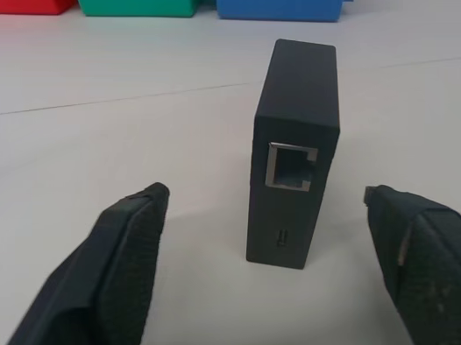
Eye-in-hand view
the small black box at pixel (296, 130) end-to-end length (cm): 7.9
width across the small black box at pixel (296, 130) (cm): 2.1
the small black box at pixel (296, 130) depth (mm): 84
